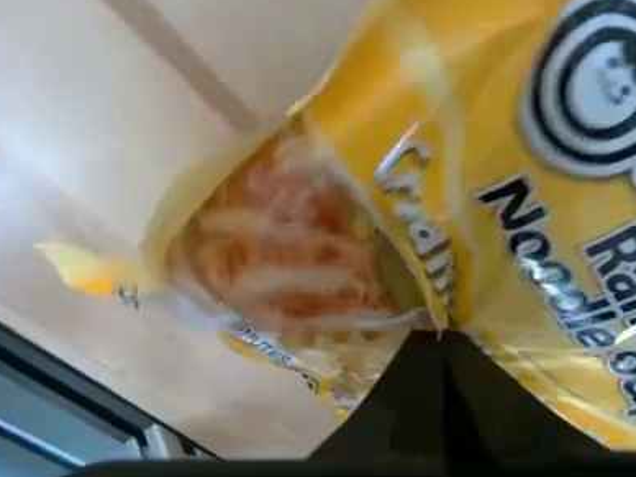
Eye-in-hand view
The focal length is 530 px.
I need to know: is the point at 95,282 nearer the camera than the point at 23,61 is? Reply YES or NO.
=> NO
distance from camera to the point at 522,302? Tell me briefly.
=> 109 millimeters or so.
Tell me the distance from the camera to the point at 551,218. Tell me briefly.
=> About 102 millimeters from the camera.
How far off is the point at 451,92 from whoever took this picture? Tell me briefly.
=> Depth: 93 millimeters.
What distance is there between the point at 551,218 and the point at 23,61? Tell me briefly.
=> About 122 millimeters.
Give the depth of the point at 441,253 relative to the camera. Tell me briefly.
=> It's about 105 millimeters away.
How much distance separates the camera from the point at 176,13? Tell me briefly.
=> Close to 122 millimeters.
